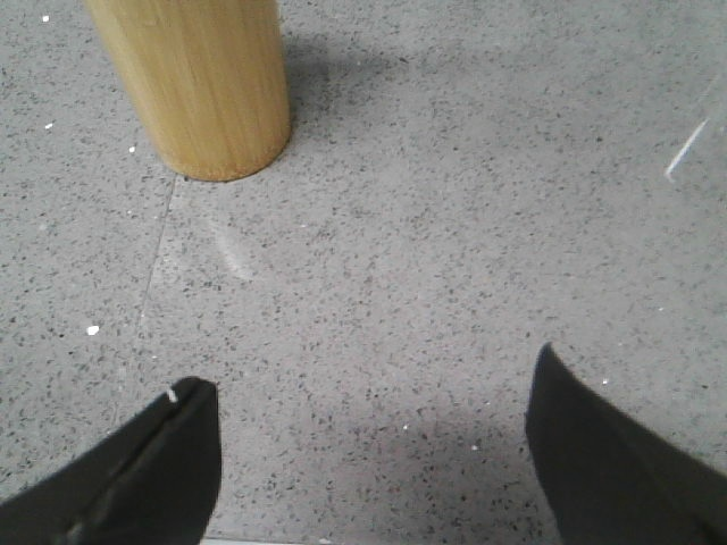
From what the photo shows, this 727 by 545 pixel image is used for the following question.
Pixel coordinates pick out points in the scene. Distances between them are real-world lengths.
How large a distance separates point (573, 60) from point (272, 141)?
0.199m

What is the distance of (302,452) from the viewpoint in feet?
0.798

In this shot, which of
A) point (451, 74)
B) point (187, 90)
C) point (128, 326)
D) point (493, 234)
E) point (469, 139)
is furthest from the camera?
point (451, 74)

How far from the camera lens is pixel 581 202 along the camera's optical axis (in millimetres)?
305

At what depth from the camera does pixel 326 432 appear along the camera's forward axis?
0.247 m

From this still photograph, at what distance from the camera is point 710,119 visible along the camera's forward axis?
13.16 inches

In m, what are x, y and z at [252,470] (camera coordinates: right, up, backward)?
(-0.046, -0.090, -0.240)

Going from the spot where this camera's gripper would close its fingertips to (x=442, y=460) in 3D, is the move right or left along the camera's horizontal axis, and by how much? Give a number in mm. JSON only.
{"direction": "right", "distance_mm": 33}

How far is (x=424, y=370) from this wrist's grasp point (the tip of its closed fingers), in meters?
0.148

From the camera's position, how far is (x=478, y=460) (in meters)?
0.242

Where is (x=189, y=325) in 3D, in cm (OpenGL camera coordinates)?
(-8.2, -3.2, -27.0)

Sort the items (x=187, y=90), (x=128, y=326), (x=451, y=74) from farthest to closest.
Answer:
1. (x=451, y=74)
2. (x=128, y=326)
3. (x=187, y=90)

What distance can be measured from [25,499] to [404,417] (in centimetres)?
19.3

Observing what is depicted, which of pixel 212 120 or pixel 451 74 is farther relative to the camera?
pixel 451 74

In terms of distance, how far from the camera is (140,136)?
32.3cm

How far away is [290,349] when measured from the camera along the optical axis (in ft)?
0.869

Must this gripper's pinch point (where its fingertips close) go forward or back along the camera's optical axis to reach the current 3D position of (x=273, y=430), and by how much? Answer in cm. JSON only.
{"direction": "forward", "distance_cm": 13.1}

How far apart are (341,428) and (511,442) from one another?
0.075 metres

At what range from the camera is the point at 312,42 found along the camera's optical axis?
0.361 metres

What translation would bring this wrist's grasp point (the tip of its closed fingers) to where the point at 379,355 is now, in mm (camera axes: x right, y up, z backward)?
(6, -14, -147)

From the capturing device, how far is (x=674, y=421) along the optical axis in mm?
251

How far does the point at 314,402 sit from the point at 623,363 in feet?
0.475

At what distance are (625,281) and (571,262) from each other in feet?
0.088

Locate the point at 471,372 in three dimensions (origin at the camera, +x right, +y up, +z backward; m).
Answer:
(0.052, -0.053, -0.260)

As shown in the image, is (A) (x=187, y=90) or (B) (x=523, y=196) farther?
(B) (x=523, y=196)

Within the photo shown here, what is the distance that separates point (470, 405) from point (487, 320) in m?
0.043

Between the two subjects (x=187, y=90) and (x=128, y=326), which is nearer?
(x=187, y=90)
